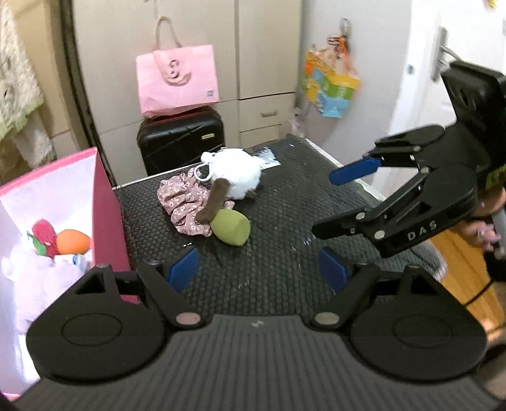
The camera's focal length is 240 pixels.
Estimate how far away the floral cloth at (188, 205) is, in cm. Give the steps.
Physical size ≈ 5.8 cm
Edges: (170, 216), (208, 194)
Apparent size = sqrt((208 - 170)^2 + (216 - 194)^2) = 44 px
Distance from the camera = focal length * physical size / apparent size = 240 * 5.8 / 44 = 31.6 cm
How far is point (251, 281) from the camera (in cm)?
25.2
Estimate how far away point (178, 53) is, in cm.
77.6
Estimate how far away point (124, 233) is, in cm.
29.3
